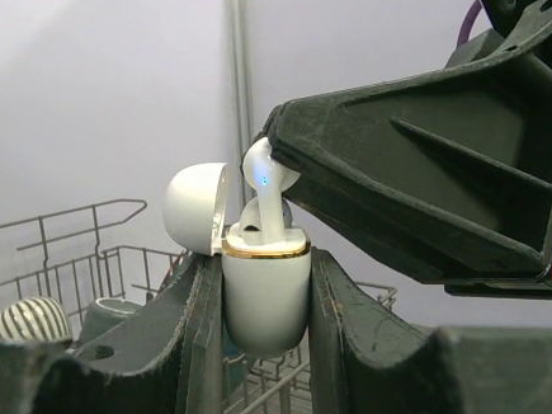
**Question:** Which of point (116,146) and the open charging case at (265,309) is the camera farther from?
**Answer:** Point (116,146)

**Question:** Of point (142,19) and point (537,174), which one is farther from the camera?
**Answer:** Point (142,19)

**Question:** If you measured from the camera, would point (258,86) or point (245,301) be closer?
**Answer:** Point (245,301)

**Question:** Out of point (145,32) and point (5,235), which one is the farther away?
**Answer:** Point (145,32)

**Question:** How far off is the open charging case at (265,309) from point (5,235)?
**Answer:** 677 millimetres

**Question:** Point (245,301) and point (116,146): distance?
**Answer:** 756 millimetres

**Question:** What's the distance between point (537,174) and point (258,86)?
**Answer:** 928 millimetres

